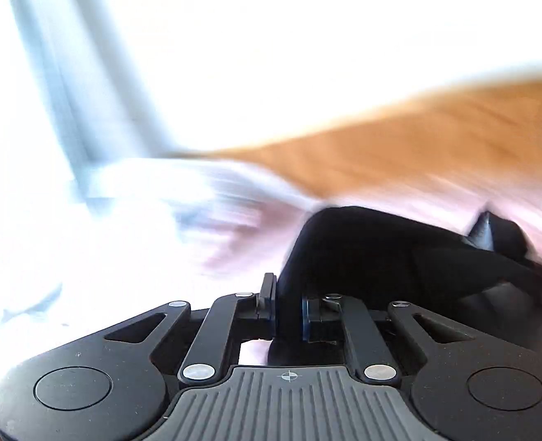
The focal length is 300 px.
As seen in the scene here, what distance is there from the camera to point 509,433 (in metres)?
0.033

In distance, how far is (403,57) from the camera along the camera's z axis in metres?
0.404

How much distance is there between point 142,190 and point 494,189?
96.9 centimetres

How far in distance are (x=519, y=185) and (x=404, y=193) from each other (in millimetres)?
227

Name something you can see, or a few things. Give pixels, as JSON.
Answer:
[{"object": "rumpled dark garment", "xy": [368, 258]}]

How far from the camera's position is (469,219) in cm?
44.5

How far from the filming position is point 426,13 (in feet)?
1.076

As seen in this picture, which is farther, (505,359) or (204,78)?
(204,78)

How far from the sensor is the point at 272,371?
0.060 metres

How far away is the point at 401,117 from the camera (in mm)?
473

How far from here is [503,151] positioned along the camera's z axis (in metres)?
0.376

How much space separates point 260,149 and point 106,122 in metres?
0.655

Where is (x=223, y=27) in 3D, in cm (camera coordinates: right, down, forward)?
(-11.3, -43.2, 60.1)

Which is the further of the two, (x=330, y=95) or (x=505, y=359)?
(x=330, y=95)

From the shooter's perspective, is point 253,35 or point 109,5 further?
point 109,5

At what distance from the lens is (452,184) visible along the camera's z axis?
477mm

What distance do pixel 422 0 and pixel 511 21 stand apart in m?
0.130

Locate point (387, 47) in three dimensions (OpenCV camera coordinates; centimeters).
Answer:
(17.8, -27.2, 40.8)
